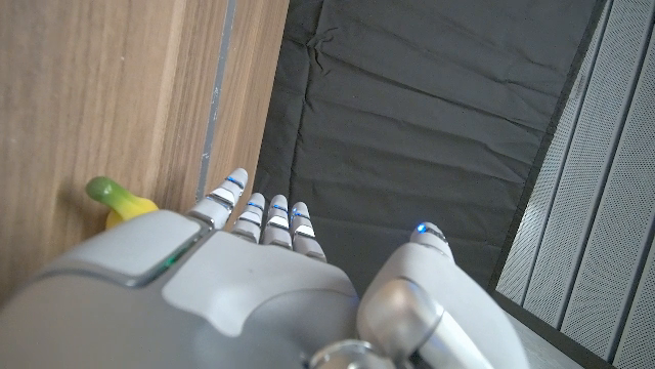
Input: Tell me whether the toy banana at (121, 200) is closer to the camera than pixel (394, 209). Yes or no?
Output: yes
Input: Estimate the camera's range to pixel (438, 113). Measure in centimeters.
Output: 65.5 cm
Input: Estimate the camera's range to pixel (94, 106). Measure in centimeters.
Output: 11.1 cm
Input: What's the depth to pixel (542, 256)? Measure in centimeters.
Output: 131.5 cm
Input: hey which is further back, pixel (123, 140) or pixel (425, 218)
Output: pixel (425, 218)
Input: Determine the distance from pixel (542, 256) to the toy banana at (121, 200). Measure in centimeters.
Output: 186.1 cm
